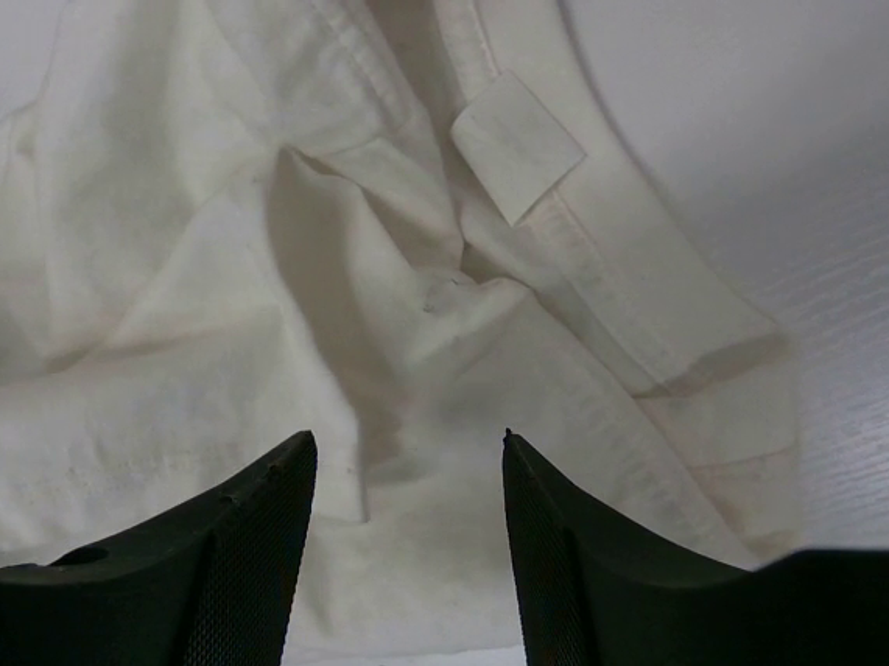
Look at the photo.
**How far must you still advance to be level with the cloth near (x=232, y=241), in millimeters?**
53 millimeters.

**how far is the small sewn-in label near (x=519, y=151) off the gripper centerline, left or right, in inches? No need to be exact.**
1 inch right or so.

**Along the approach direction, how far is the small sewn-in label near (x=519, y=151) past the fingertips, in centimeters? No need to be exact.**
Looks like 7 centimeters.

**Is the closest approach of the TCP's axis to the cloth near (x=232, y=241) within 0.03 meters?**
No

